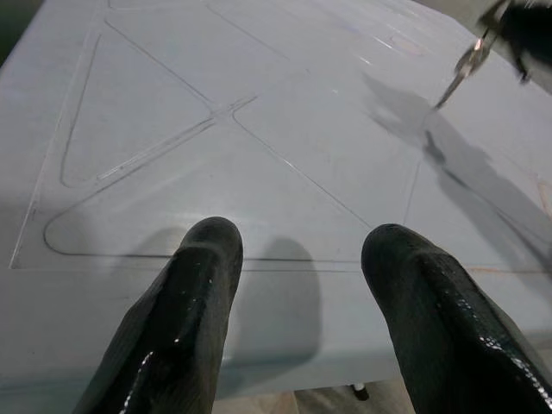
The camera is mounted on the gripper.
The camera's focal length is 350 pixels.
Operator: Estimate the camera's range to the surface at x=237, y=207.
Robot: Roughly 14.5 cm.
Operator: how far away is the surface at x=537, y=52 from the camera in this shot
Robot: Close to 21.2 cm.
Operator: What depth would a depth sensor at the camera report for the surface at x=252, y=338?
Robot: Its depth is about 10.8 cm.
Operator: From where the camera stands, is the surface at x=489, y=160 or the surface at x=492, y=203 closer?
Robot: The surface at x=492, y=203 is nearer.
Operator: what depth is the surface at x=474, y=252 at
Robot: The camera is 18.9 cm from the surface at x=474, y=252.
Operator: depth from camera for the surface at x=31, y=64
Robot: Close to 16.1 cm.
